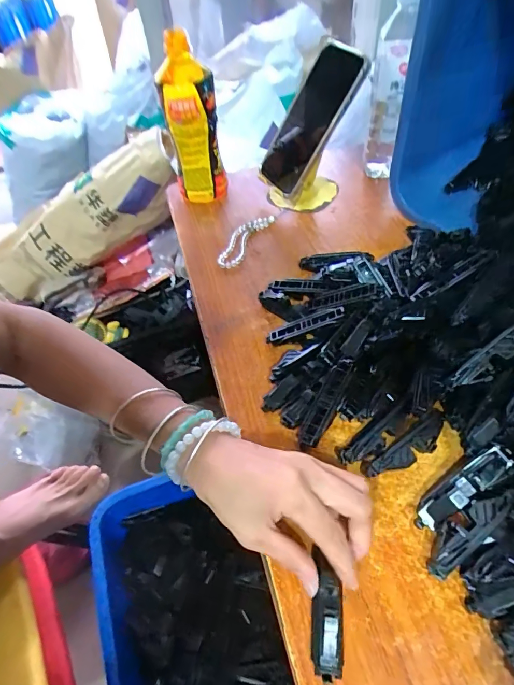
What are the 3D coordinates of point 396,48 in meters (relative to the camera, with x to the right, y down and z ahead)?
(0.174, -0.369, 0.498)

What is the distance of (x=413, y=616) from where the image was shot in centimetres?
25.1

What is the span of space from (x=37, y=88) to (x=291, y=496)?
5.338 feet

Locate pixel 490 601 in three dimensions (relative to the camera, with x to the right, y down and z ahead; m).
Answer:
(0.142, 0.158, 0.242)

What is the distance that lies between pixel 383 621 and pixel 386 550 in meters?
0.042

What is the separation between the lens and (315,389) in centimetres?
34.0

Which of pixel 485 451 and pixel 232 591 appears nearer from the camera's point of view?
pixel 485 451

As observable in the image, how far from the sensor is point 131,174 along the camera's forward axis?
30.08 inches

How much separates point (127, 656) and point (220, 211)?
0.621m

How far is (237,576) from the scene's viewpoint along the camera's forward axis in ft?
1.915

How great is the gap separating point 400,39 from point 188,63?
0.279 meters

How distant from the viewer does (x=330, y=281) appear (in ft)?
1.352

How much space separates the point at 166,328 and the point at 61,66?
109.7cm

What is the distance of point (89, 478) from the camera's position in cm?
54.3

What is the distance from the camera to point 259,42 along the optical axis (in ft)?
4.765

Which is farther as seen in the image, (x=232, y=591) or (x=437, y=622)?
(x=232, y=591)

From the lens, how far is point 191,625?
1.825 feet

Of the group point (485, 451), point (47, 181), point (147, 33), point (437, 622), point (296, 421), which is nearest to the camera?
point (437, 622)

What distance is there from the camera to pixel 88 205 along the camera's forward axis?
0.793 m

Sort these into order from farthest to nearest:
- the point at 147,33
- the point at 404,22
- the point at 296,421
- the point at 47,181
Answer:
the point at 47,181 → the point at 147,33 → the point at 404,22 → the point at 296,421

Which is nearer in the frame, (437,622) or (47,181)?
(437,622)

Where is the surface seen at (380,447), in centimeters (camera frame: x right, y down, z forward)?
(9.7, 8.3, 31.3)

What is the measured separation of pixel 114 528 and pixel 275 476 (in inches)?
19.67
